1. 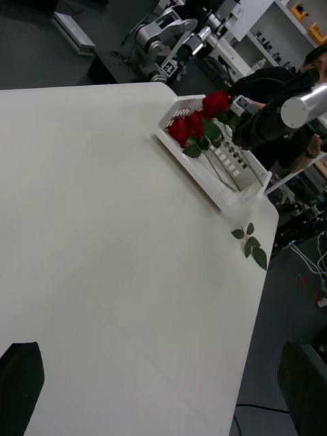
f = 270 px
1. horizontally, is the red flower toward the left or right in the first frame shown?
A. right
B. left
A.
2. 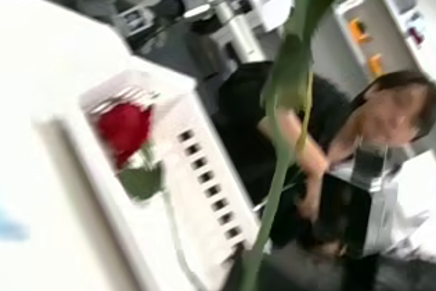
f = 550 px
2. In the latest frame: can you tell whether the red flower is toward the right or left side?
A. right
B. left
B.
